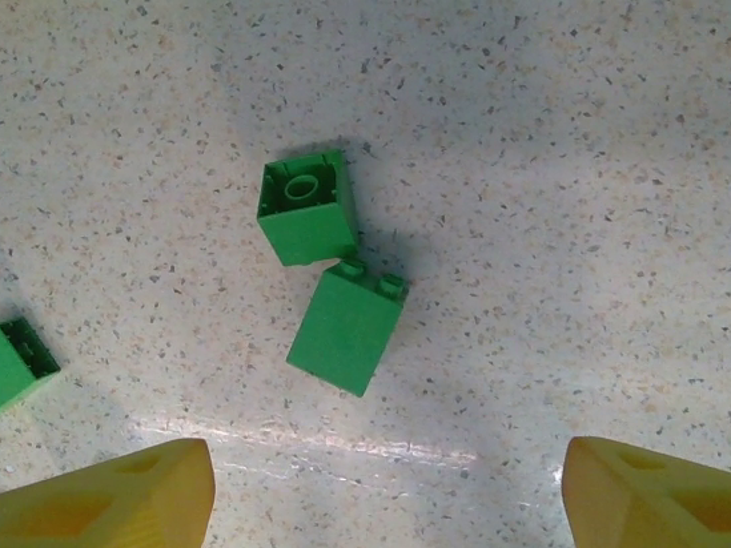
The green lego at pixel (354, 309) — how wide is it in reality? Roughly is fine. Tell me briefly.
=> Somewhere near 0.03 m.
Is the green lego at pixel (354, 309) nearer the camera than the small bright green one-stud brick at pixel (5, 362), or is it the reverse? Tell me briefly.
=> Looks like the green lego.
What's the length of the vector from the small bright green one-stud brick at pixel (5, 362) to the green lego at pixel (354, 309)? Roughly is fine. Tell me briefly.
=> Somewhere around 0.16 m.
